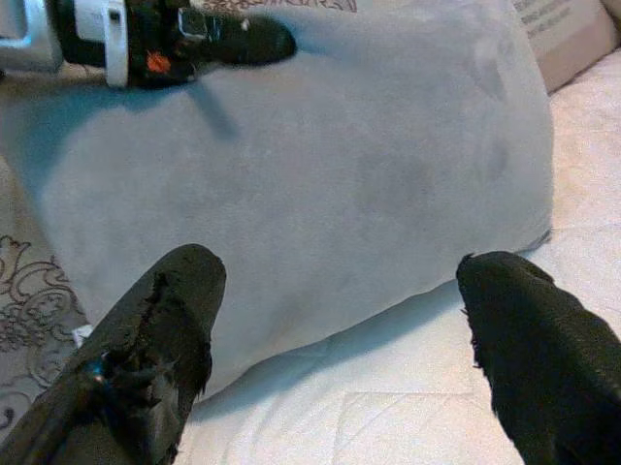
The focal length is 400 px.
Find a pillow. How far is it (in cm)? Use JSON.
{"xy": [342, 171], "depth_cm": 25.8}
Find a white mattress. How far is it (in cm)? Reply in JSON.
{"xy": [389, 391], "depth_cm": 27.8}
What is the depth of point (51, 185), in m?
0.236
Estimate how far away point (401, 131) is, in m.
0.266
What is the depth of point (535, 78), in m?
0.308
